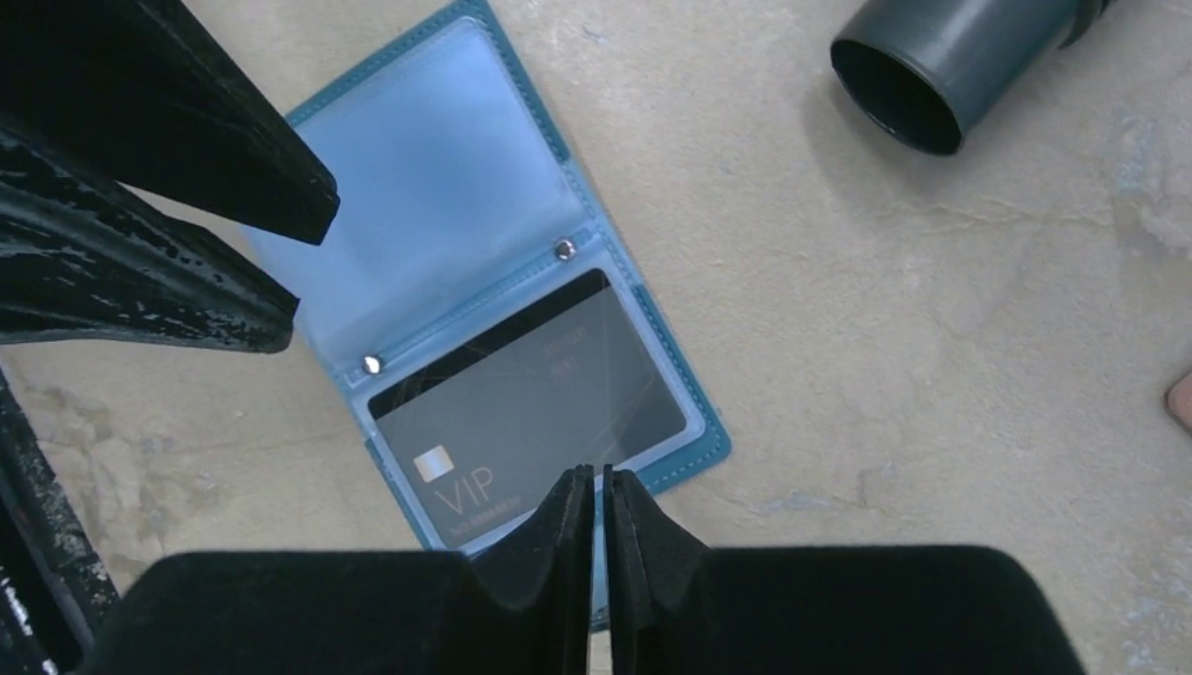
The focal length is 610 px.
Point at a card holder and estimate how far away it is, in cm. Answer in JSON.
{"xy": [474, 245], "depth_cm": 18.1}
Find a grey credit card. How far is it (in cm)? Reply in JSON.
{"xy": [544, 400], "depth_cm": 18.3}
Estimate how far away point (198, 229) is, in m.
0.091
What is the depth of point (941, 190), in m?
0.172
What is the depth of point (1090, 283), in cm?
17.0
